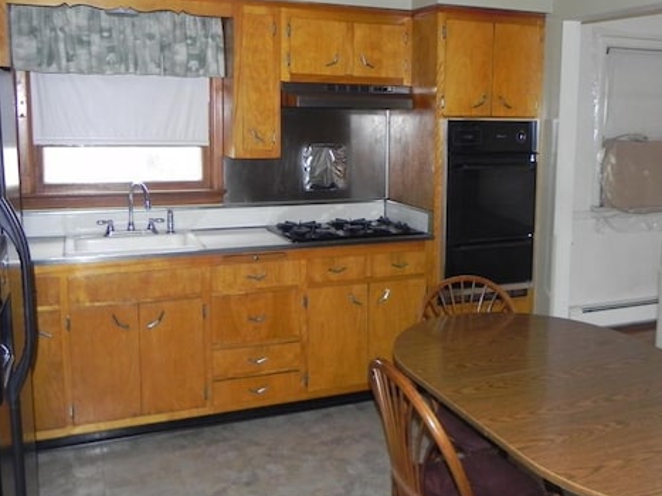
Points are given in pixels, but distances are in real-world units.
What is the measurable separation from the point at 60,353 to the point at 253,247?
100 cm

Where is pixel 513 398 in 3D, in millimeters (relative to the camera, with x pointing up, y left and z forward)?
(-429, -522, 1956)

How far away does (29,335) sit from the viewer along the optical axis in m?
2.13

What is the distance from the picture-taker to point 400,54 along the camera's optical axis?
391cm

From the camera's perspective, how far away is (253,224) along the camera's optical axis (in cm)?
400

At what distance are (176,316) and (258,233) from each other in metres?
0.75

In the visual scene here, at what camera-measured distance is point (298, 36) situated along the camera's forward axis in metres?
3.65

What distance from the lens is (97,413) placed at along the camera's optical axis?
3.31m

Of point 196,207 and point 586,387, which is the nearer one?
point 586,387

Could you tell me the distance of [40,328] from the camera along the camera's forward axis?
3150 millimetres

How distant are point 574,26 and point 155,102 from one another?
7.69 feet

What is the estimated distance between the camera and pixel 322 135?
13.3ft

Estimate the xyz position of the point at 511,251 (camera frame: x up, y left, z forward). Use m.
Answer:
(-0.02, -1.04, 3.91)

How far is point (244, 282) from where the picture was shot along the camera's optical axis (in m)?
3.46

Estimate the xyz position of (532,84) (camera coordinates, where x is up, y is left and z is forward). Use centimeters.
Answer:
(94, -115, 385)

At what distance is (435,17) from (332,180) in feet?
3.68

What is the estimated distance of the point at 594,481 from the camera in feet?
5.05

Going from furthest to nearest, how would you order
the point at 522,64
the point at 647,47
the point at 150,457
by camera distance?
the point at 647,47
the point at 522,64
the point at 150,457

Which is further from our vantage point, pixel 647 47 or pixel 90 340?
pixel 647 47

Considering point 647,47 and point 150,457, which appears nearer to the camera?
point 150,457

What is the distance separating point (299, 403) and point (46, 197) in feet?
5.57

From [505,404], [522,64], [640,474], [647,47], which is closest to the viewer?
[640,474]

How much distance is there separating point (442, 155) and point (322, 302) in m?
1.03
